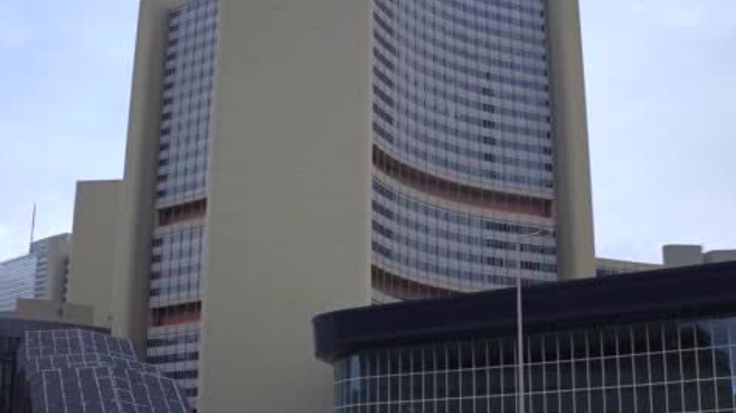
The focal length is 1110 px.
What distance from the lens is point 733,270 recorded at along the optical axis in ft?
219

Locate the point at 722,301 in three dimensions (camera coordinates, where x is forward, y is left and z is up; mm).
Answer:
(67511, -21786, -5865)

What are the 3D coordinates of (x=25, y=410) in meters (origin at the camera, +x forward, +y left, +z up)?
(71.91, 21.90, -13.08)

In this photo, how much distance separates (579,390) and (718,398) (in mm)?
9215

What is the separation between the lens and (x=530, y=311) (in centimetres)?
7353

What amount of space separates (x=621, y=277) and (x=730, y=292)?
6823 millimetres

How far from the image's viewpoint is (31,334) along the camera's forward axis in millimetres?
79393

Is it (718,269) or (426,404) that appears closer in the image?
(718,269)

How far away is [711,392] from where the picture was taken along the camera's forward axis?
224ft

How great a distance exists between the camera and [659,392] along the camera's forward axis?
7013cm

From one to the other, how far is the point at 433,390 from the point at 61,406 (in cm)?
2715

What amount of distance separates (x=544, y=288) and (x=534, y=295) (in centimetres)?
90

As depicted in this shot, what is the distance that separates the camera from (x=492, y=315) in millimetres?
75296

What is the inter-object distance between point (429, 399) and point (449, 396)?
5.39 ft

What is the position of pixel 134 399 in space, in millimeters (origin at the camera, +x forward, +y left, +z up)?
(67382, 14054, -11641)

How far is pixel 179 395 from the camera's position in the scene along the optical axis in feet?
235

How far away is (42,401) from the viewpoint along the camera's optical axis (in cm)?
6518

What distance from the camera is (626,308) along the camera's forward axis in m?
70.4

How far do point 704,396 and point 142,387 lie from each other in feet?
115
